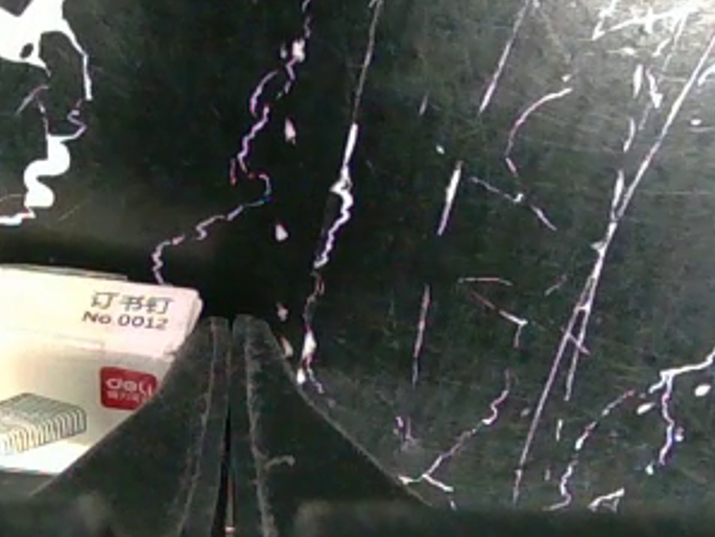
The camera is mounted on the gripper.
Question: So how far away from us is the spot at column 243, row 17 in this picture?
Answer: Somewhere near 11.8cm.

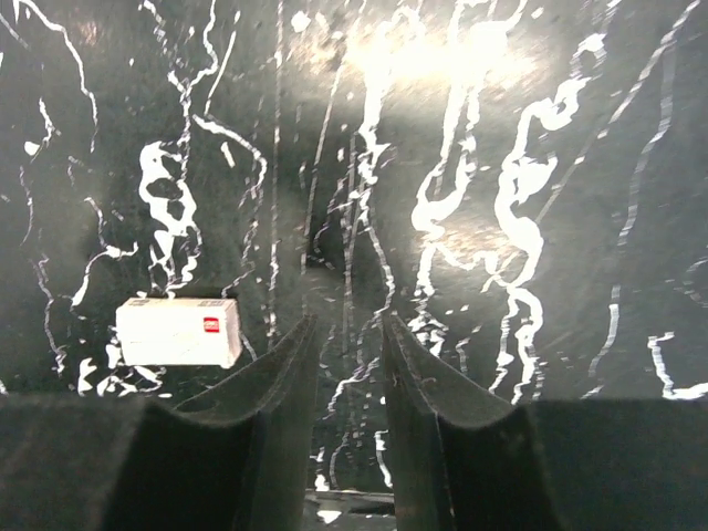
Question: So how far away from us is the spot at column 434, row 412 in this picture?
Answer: Somewhere near 7.0cm.

